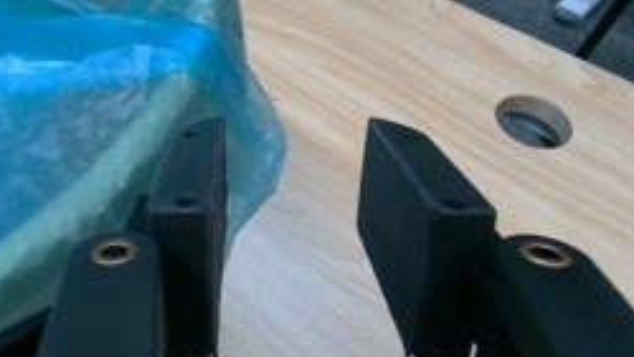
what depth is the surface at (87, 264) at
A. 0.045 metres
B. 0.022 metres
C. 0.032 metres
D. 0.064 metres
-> D
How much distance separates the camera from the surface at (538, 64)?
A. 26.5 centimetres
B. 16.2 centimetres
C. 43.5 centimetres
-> C
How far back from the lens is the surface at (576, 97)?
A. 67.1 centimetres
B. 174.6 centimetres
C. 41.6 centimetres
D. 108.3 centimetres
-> C
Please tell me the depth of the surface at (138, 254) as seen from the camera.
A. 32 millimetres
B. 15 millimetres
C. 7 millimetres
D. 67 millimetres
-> D
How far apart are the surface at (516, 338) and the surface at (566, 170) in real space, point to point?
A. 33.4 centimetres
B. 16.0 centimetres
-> A
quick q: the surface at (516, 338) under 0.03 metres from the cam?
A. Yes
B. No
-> B
